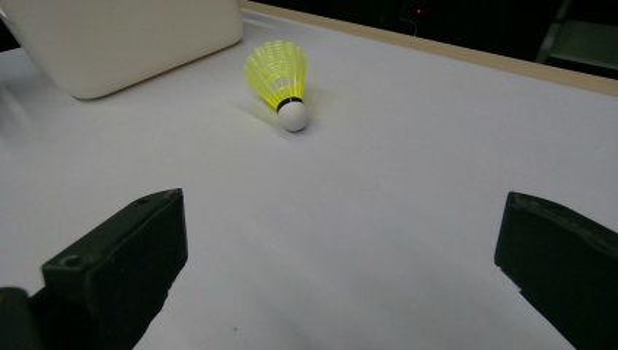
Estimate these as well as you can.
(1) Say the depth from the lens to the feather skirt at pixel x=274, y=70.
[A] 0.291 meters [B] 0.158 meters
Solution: A
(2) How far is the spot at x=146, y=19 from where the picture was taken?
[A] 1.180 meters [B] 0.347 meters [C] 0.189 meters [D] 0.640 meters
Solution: B
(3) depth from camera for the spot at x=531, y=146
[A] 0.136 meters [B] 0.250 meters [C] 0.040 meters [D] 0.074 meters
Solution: B
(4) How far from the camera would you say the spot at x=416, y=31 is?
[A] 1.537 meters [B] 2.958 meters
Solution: A
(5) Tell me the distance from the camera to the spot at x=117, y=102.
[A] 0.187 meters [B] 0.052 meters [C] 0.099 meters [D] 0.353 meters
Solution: D
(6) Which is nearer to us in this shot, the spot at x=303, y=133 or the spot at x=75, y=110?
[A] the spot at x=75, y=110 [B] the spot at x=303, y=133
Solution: B
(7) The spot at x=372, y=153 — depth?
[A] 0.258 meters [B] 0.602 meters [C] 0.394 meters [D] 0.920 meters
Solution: A
